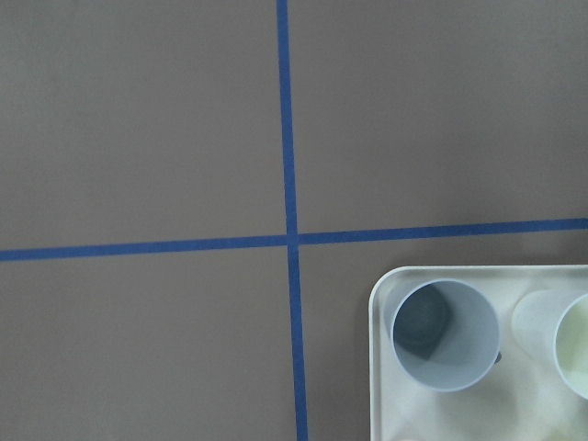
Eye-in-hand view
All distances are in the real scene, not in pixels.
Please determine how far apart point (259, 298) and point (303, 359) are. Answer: Approx. 2.6 in
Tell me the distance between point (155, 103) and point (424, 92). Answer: Approx. 9.6 in
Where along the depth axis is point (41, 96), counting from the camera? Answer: Approx. 15.4 in
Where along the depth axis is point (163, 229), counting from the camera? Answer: Approx. 15.1 in
